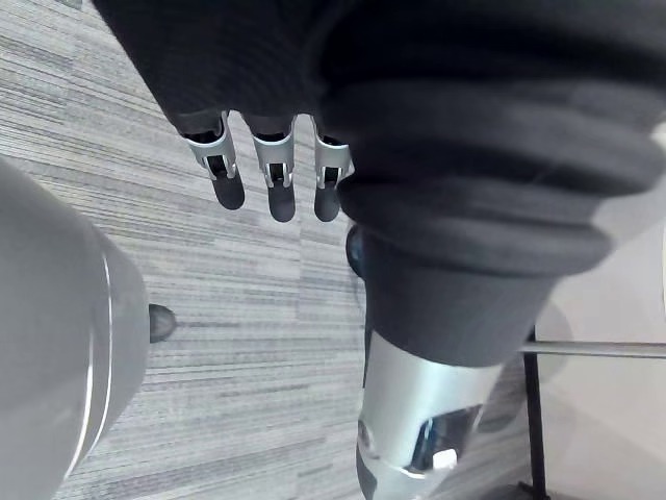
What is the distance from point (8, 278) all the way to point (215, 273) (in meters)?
0.492

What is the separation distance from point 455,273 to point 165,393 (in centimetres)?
59.1

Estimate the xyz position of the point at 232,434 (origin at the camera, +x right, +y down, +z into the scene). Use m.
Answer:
(-0.199, 0.319, 0.573)

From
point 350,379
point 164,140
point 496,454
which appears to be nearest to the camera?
point 164,140

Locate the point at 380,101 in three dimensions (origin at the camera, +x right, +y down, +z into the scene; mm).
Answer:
(7, -27, 54)

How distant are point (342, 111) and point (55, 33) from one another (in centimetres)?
69.8

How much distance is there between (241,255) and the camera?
2.048 feet

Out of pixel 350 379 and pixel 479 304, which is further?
pixel 350 379

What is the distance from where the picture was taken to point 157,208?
1.775 feet

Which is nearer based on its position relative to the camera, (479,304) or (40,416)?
(479,304)

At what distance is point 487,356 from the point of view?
72mm

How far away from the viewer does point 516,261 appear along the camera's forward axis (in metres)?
0.061

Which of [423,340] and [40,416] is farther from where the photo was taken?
[40,416]

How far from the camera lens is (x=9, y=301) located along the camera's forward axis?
111 millimetres

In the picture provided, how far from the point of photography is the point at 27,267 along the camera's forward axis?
0.389 feet

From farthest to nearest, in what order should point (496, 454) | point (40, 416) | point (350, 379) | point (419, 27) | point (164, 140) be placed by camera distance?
point (496, 454) → point (350, 379) → point (164, 140) → point (40, 416) → point (419, 27)

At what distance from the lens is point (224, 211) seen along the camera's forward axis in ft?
2.010

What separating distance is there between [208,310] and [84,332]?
449 mm

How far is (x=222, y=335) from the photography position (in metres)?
0.583

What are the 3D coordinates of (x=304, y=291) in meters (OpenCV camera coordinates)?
(-0.084, 0.070, 0.703)

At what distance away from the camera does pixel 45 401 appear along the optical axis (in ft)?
0.407

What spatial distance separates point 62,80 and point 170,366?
48.0 centimetres

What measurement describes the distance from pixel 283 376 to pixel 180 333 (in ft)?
0.728
